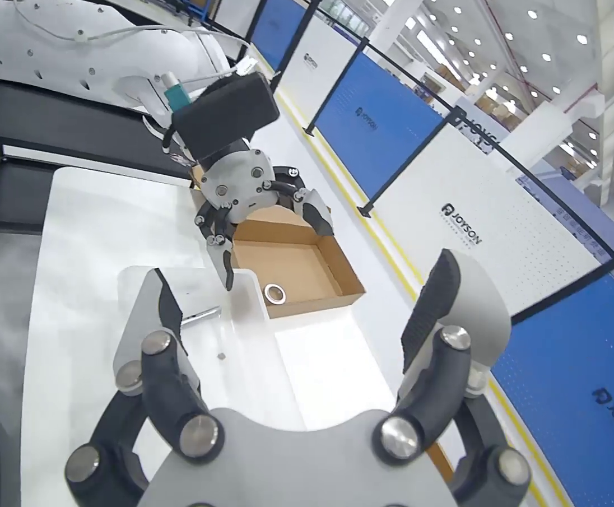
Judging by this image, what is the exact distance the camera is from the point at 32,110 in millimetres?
731

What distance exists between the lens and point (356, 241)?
1.879m

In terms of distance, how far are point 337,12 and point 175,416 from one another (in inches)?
277.58

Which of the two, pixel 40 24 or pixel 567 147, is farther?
pixel 567 147

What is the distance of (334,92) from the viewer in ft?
7.534

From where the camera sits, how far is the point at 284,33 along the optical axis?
307.0 centimetres

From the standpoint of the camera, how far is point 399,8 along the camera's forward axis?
4458mm

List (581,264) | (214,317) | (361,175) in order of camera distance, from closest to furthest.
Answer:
(214,317) < (581,264) < (361,175)

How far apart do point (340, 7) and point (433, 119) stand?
5.237 meters

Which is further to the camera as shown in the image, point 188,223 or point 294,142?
point 294,142

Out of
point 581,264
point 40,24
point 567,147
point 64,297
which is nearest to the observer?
point 40,24

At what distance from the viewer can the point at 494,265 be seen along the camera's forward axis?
1.540 m

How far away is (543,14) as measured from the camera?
319.6 centimetres

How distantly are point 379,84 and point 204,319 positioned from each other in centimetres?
222.8

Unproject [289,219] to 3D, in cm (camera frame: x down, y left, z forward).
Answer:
(-8.0, 4.6, 67.4)

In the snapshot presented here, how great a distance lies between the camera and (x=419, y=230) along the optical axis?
1842mm

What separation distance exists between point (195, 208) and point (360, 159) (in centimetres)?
178.3

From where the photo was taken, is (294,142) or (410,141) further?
(294,142)

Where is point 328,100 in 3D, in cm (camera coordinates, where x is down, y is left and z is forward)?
(-136.5, -18.5, 234.0)

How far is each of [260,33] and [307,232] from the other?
13.169ft

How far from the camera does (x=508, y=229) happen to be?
1.477 m

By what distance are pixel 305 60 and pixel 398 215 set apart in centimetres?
196.8

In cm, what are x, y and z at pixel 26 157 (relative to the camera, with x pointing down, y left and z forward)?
(-25.0, 74.1, 66.4)
